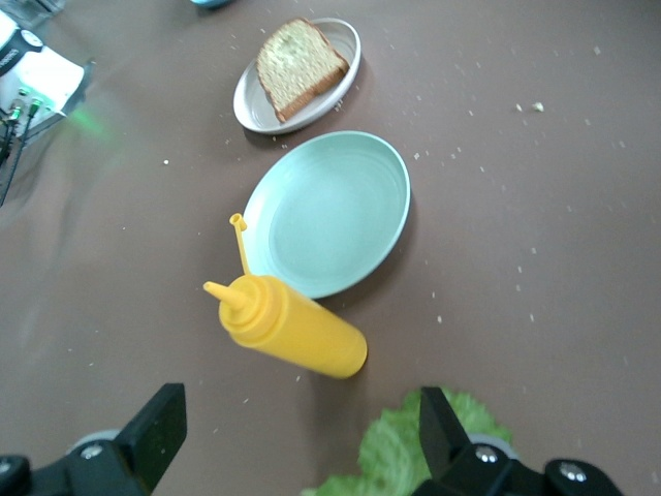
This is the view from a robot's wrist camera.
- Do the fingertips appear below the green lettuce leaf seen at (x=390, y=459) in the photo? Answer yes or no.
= No
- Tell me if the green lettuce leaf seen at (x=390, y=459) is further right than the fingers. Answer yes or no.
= Yes
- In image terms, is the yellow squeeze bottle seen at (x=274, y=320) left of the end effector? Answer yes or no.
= Yes
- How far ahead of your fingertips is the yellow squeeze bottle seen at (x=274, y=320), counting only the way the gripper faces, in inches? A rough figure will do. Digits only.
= 3
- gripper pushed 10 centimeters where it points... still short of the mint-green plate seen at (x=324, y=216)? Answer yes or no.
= Yes
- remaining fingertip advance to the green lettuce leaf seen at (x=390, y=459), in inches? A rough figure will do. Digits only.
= 5
